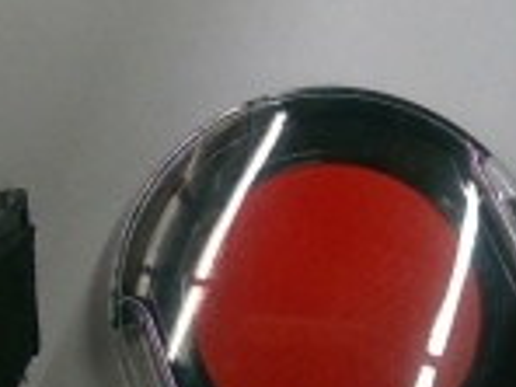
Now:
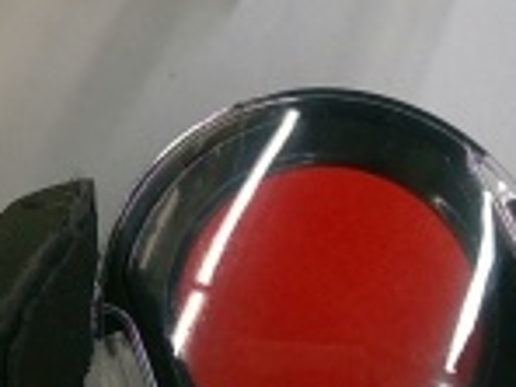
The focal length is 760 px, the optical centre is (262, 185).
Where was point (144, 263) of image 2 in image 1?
moved
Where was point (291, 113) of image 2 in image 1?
moved
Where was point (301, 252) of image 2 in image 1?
moved
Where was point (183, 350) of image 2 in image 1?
moved
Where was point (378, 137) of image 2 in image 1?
on the gripper
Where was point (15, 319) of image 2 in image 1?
on the gripper
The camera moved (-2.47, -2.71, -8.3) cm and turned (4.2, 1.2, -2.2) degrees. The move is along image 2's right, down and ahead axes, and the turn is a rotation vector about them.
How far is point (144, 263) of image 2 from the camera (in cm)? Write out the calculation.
Match in image 1: it moved, so can't triangulate
Estimated depth ≈ 9.1 cm
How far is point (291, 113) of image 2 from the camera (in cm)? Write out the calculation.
Match in image 1: it moved, so can't triangulate
Estimated depth ≈ 9.5 cm
